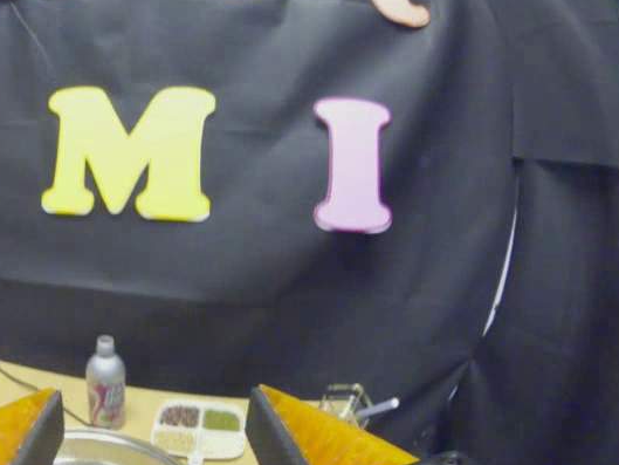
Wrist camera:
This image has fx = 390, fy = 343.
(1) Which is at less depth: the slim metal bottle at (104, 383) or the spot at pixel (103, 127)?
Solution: The slim metal bottle at (104, 383), I think.
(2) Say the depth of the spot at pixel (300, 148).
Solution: That's 73.8 cm.
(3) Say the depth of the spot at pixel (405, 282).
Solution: The camera is 80.4 cm from the spot at pixel (405, 282).
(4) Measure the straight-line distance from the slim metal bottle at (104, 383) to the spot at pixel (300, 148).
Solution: About 59.6 cm apart.
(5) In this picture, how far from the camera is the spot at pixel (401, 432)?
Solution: 88.3 cm or so.
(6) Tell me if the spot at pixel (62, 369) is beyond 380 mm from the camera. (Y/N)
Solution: Y
